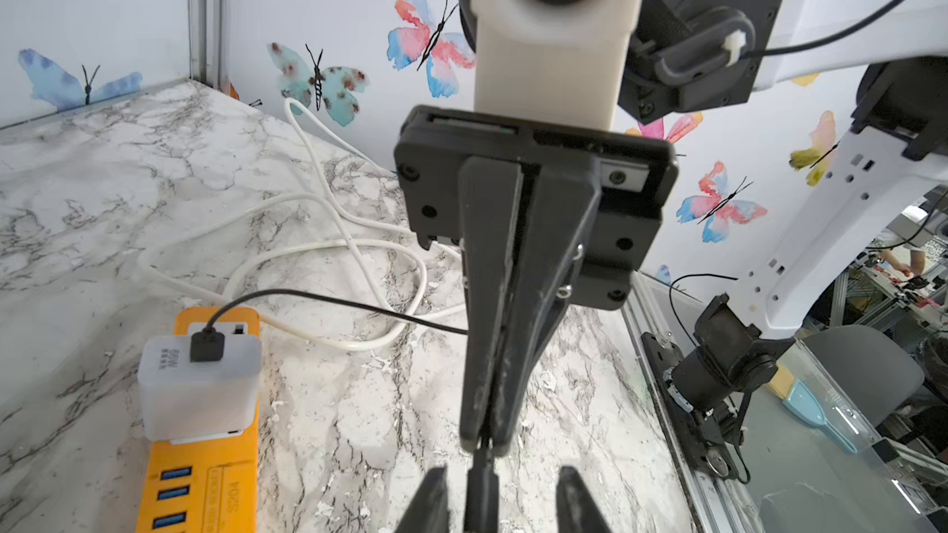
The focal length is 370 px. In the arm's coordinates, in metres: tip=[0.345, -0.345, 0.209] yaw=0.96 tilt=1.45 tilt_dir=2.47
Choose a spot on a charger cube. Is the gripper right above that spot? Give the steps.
Charger cube: at (199, 386)
Spot straight below the gripper: below the picture
Error right in the picture ≈ -0.114 m
Error up in the picture ≈ 0.075 m
Picture right, in the arm's axes = (cos(yaw), sin(yaw)) = (cos(0.96), sin(0.96)) = (0.574, 0.819)
Picture up, in the arm's axes = (-sin(yaw), cos(yaw)) = (-0.819, 0.574)
Move = error right * picture right + error up * picture up = -0.114 * (0.574, 0.819) + 0.075 * (-0.819, 0.574) = (-0.127, -0.050) m
Goal = tip + move = (0.345, -0.345) + (-0.127, -0.050) = (0.218, -0.395) m
Length of the move = sqrt((-0.127)^2 + (-0.050)^2) = 0.136 m
Lined up (within 0.02 m)? 0.136 >= 0.02, so no
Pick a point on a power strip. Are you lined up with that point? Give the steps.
Power strip: at (197, 505)
Spot straight below the gripper: below the picture
Error right in the picture ≈ -0.098 m
Error up in the picture ≈ 0.046 m
Picture right, in the arm's axes = (cos(yaw), sin(yaw)) = (cos(0.96), sin(0.96)) = (0.574, 0.819)
Picture up, in the arm's axes = (-sin(yaw), cos(yaw)) = (-0.819, 0.574)
Move = error right * picture right + error up * picture up = -0.098 * (0.574, 0.819) + 0.046 * (-0.819, 0.574) = (-0.094, -0.054) m
Goal = tip + move = (0.345, -0.345) + (-0.094, -0.054) = (0.251, -0.399) m
Length of the move = sqrt((-0.094)^2 + (-0.054)^2) = 0.108 m
Lined up (within 0.02 m)? 0.108 >= 0.02, so no
